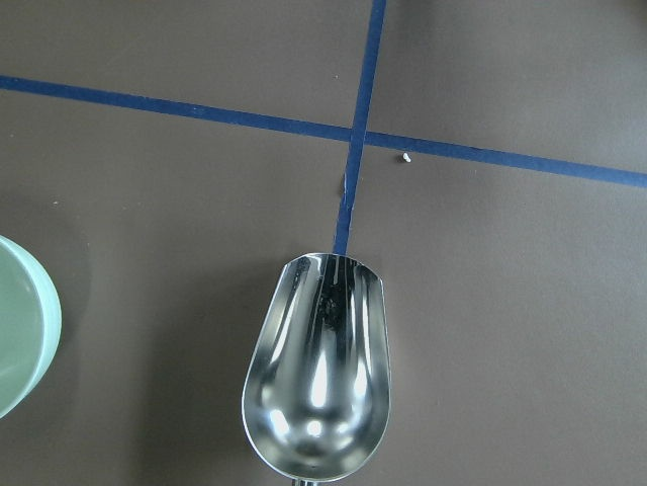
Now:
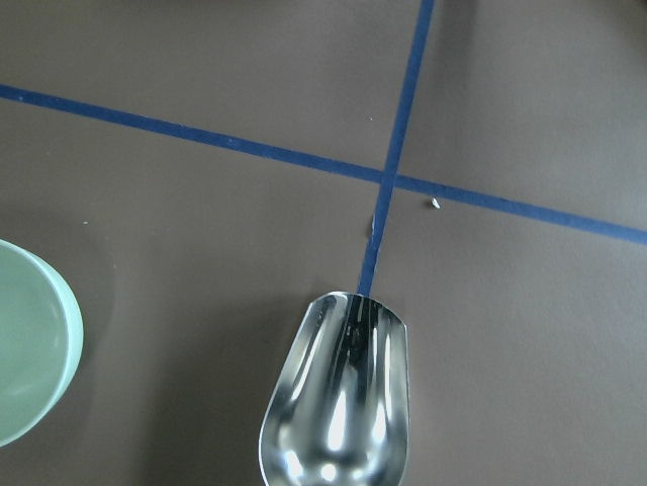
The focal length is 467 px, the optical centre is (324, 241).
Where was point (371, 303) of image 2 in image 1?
[347, 261]
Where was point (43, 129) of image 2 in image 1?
[6, 110]
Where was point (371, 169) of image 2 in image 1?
[339, 128]
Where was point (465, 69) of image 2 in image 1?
[428, 17]
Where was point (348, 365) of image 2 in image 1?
[326, 324]
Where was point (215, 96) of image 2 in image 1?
[176, 64]
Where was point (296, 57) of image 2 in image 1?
[255, 17]
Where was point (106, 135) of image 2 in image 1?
[69, 112]
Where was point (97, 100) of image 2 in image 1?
[57, 77]
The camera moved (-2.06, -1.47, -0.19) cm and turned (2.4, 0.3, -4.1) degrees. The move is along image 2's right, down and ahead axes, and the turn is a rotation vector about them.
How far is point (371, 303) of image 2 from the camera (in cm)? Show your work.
Match in image 1: (347, 261)
Lens distortion: small
Corrected for the turn = (347, 261) rotated by (-2.4, -0.3, 4.1) degrees = (342, 282)
Shift in x = 342 - 371 = -29 px
Pixels from centre = 342 - 324 = 18 px
Depth = (focal length · move right - pixels from centre · move ahead) / shift = (467 · (-2.06) - 18 · (-0.19)) / (-29) = (-962.02 - (-3.42)) / (-29) = -958.6 / (-29) = 33.1 cm
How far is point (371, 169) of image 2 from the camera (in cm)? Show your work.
Match in image 1: (339, 128)
Lens distortion: small
Corrected for the turn = (339, 128) rotated by (-2.4, -0.3, 4.1) degrees = (344, 150)
Shift in x = 344 - 371 = -27 px
Pixels from centre = 344 - 324 = 20 px
Depth = (focal length · move right - pixels from centre · move ahead) / shift = (467 · (-2.06) - 20 · (-0.19)) / (-27) = (-962.02 - (-3.8)) / (-27) = -958.22 / (-27) = 35.5 cm
